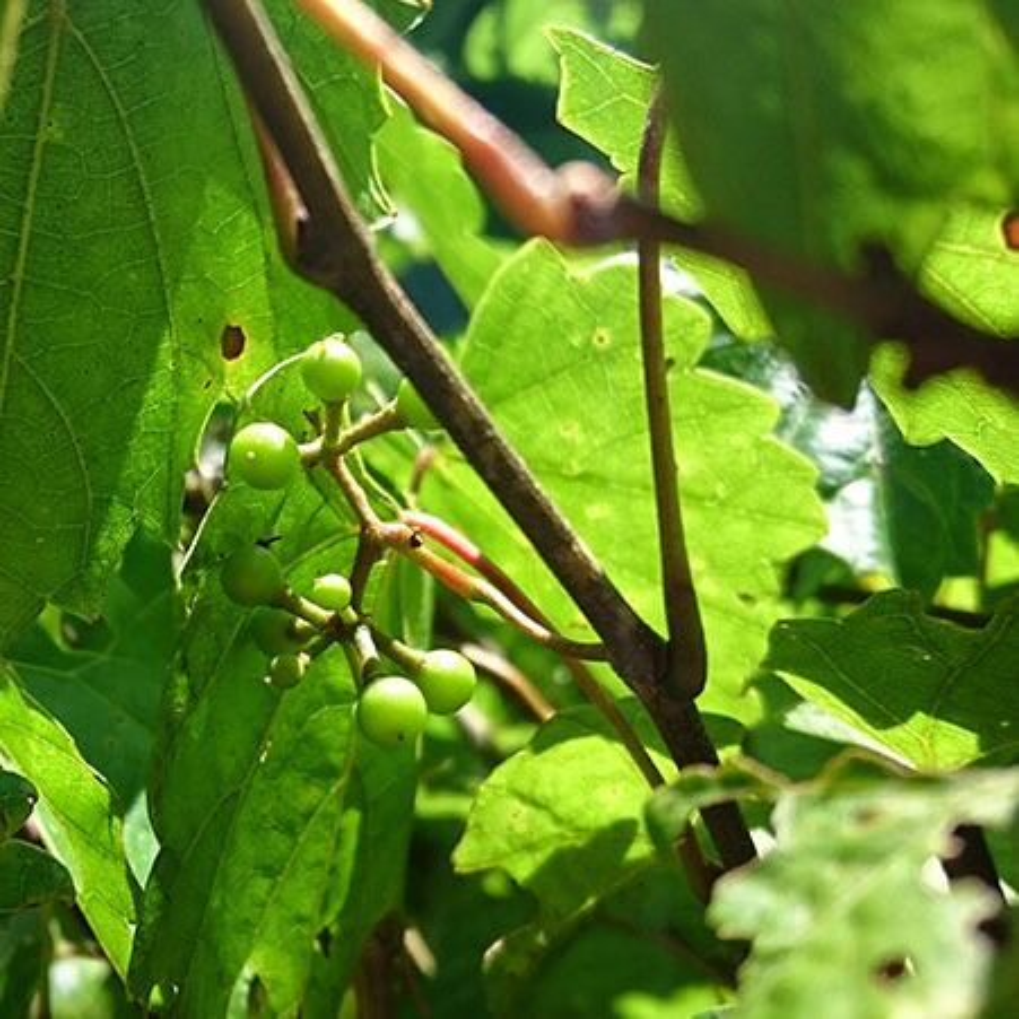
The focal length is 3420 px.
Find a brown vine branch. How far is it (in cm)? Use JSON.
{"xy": [660, 437], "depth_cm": 36.2}
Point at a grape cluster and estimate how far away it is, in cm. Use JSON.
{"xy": [333, 593], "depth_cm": 39.0}
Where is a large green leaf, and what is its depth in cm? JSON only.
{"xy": [608, 464], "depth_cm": 46.6}
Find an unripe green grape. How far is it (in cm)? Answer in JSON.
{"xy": [265, 455], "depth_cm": 39.0}
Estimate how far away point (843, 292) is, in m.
0.309
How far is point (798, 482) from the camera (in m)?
0.466
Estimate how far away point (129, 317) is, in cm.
40.3
